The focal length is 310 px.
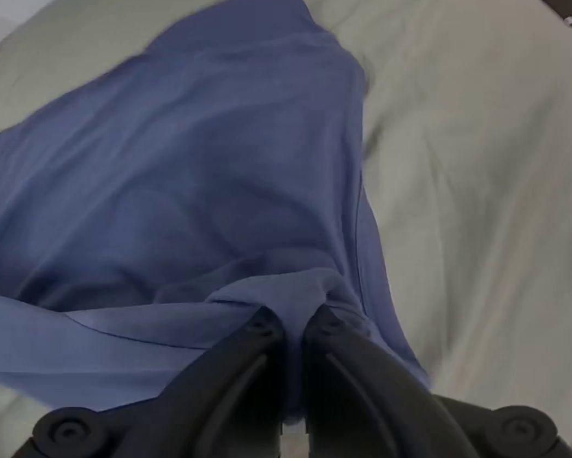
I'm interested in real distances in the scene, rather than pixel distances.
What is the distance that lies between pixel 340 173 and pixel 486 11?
0.943 feet

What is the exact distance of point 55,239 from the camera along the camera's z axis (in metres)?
0.243

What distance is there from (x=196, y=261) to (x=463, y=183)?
0.194 metres

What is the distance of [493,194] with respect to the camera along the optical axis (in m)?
0.186

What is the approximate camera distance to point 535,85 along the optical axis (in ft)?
0.671

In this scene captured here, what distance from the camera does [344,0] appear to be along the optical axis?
28.9 cm

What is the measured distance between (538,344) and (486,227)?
8.8cm

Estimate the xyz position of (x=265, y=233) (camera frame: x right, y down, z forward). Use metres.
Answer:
(-0.013, 0.003, 0.205)

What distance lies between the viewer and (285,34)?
271 mm

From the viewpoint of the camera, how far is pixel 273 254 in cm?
19.7

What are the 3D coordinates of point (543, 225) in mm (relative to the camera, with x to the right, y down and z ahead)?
(181, 5, 170)

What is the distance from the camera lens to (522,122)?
197 mm

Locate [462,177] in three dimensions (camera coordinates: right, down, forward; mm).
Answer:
(126, -33, 195)

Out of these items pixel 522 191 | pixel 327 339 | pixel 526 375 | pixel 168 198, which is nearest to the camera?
pixel 327 339

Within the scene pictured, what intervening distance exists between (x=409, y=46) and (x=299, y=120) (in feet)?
0.459

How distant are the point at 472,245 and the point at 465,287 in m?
0.029

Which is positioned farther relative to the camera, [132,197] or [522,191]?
[132,197]

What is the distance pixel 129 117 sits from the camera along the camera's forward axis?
0.887 ft

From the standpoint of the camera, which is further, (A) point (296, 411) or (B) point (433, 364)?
(B) point (433, 364)

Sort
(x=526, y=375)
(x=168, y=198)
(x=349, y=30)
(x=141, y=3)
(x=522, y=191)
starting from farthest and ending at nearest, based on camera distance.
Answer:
1. (x=141, y=3)
2. (x=349, y=30)
3. (x=168, y=198)
4. (x=522, y=191)
5. (x=526, y=375)

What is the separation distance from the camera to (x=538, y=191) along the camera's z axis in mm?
178

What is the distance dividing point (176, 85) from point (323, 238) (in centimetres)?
21.3
